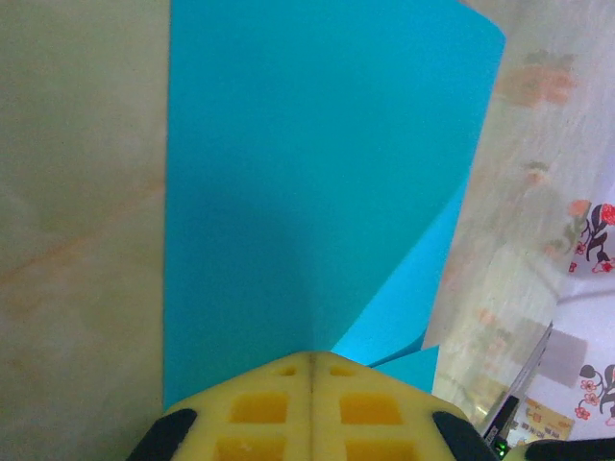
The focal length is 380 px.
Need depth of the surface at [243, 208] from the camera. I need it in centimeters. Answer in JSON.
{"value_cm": 6.6}
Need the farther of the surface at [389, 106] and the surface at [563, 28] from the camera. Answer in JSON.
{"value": "surface at [563, 28]"}
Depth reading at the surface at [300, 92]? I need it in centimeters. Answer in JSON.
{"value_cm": 6.8}
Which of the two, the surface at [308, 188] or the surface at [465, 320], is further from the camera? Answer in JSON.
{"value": "surface at [465, 320]"}
